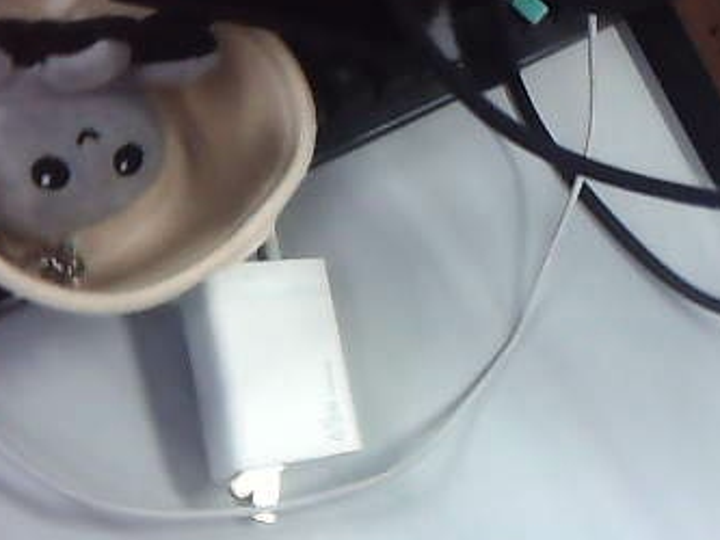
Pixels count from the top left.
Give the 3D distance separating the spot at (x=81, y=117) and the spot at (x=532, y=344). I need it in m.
0.208 m
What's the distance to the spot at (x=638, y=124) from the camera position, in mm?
492 mm
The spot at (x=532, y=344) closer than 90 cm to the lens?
Yes
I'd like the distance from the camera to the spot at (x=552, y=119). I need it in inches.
18.5 in
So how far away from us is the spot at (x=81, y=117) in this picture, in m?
0.273 m
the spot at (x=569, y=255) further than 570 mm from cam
No
